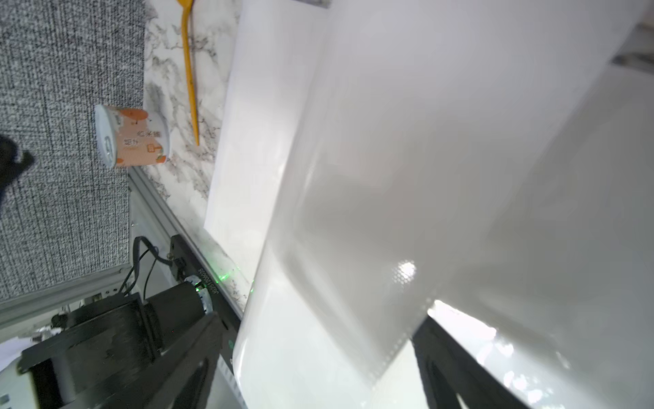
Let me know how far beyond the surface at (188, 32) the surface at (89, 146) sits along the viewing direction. 14.4 cm.
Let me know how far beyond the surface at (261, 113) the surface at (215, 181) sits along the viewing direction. 6.5 cm.
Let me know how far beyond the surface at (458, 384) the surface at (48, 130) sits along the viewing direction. 28.8 cm.
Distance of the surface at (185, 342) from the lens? 7.7 cm.
